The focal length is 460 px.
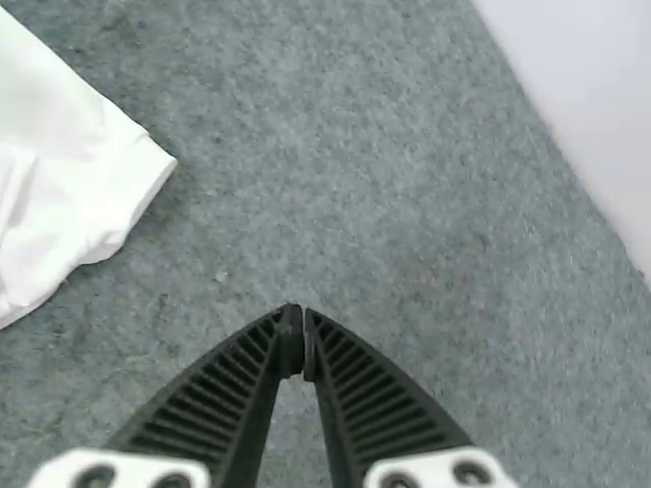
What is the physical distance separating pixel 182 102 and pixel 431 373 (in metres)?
0.225

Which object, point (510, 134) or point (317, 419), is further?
point (510, 134)

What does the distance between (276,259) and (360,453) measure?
7.55 inches

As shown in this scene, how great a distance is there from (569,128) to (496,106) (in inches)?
2.32

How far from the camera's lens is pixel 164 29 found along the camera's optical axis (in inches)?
9.71

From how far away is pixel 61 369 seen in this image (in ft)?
0.757

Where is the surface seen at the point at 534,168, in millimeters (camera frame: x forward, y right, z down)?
(331, 143, -55)

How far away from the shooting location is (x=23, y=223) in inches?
8.85

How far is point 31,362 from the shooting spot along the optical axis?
0.226 metres

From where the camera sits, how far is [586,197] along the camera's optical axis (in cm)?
34.7

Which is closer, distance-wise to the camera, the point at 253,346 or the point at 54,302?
the point at 253,346

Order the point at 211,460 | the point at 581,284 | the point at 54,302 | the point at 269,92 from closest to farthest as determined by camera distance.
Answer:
the point at 211,460, the point at 54,302, the point at 269,92, the point at 581,284

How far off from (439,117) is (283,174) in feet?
0.376

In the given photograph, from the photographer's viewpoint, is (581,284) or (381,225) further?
(581,284)

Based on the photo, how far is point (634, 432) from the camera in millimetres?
364

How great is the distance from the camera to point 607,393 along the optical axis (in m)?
0.354

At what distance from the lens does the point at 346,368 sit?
4.15 inches

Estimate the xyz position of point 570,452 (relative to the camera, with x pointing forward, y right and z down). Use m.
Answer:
(0.341, 0.174, 0.155)

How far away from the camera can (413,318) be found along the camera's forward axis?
0.298m

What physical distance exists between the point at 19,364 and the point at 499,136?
316 millimetres

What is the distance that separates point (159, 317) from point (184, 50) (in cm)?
14.5

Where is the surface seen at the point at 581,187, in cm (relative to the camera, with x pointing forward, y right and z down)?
(34.5, 18.4, -4.3)

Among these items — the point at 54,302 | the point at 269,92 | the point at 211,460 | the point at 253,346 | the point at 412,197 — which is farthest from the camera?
the point at 412,197
